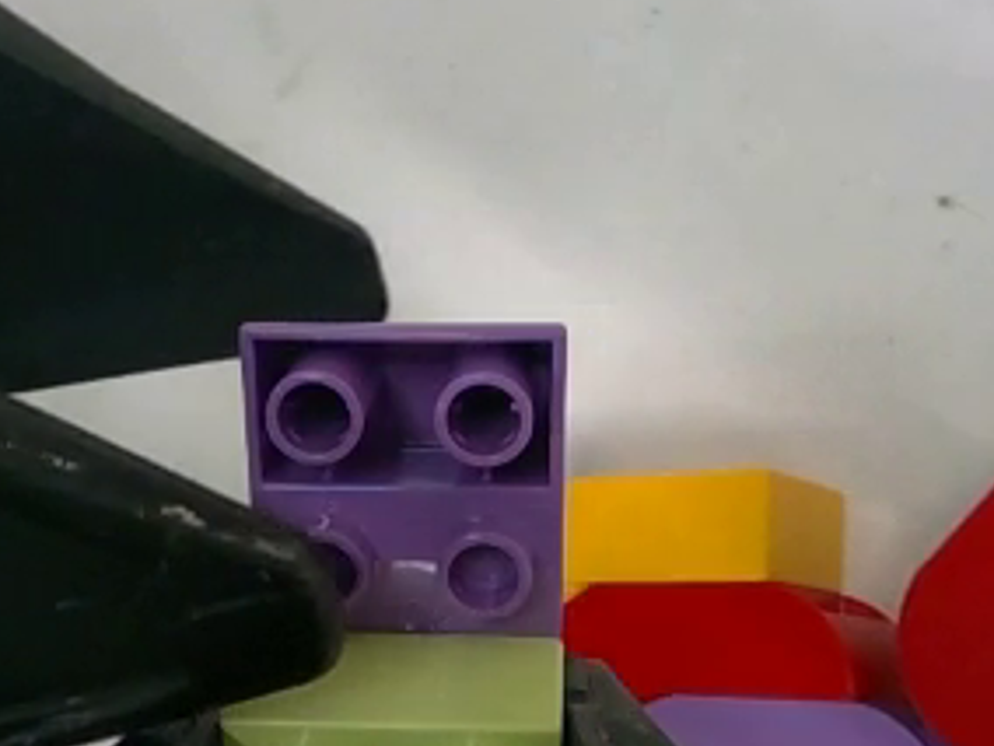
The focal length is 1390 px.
> To list the orange-yellow brick @ (715, 523) ahead of the purple lego @ (404, 443) when naming things across the image from one edge to the other, which edge, left or right, do you begin at?
A. left
B. right
B.
> Which of the purple lego @ (404, 443) or the orange-yellow brick @ (715, 523) could the wrist camera touch with a shorter straight move?
A. the orange-yellow brick
B. the purple lego
B.
> If a visual-servo error is the purple lego @ (404, 443)'s pixel position minus the orange-yellow brick @ (715, 523)'s, does the x part of that error point left or right?
A. left
B. right
A.
